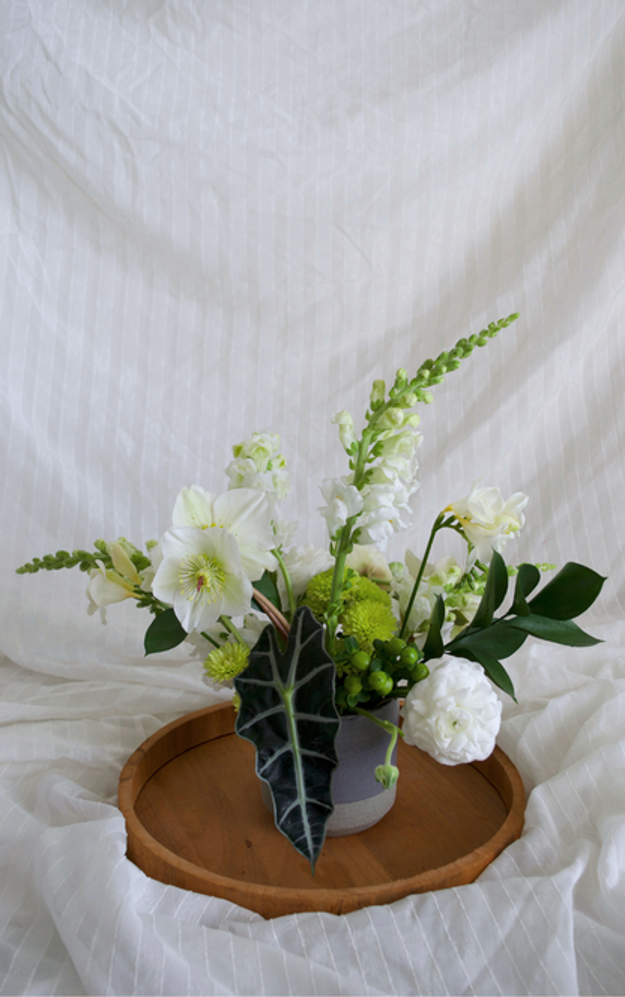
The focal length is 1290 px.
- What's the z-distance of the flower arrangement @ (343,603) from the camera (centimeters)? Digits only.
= 101.6
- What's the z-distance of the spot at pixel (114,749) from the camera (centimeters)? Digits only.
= 123.7
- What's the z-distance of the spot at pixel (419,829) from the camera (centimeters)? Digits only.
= 106.8
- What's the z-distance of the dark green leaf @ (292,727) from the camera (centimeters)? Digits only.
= 94.2
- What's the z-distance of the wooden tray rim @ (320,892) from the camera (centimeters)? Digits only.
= 95.2
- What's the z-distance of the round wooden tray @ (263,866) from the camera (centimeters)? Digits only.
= 101.9
